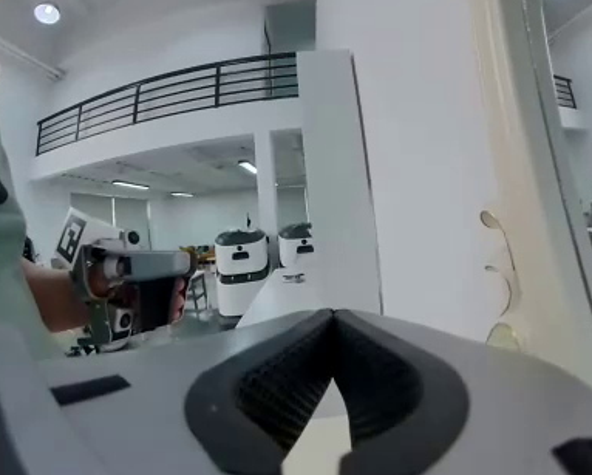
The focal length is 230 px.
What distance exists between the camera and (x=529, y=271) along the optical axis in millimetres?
154

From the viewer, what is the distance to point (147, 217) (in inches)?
244.68

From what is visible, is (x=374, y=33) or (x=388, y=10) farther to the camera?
(x=374, y=33)

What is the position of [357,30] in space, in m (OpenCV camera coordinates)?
(0.221, -0.805, 0.671)

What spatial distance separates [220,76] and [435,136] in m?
3.953

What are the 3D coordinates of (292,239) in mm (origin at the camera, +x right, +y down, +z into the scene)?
(-33, 17, 2418)

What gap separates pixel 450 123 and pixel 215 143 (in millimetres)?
3514

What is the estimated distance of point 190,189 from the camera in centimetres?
560.5

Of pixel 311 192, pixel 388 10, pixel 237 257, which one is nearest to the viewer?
pixel 388 10

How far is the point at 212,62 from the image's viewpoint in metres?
3.162

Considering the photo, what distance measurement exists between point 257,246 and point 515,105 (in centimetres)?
243.7

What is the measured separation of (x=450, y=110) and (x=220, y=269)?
2.446 metres

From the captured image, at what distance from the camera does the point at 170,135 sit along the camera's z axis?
320.2 centimetres

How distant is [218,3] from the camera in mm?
2941

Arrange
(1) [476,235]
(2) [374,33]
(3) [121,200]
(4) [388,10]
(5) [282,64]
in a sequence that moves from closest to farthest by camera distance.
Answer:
(1) [476,235]
(4) [388,10]
(2) [374,33]
(5) [282,64]
(3) [121,200]

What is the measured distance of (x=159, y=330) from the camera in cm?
29.0

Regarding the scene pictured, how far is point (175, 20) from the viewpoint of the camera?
3.071m

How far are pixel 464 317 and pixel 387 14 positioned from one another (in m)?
0.714

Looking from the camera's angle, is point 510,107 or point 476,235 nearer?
point 510,107

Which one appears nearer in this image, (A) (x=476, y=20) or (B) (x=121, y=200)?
(A) (x=476, y=20)

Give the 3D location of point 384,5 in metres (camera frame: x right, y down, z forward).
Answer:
(0.213, -0.599, 0.397)

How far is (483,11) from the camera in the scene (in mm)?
120

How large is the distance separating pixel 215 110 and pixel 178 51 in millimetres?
1627
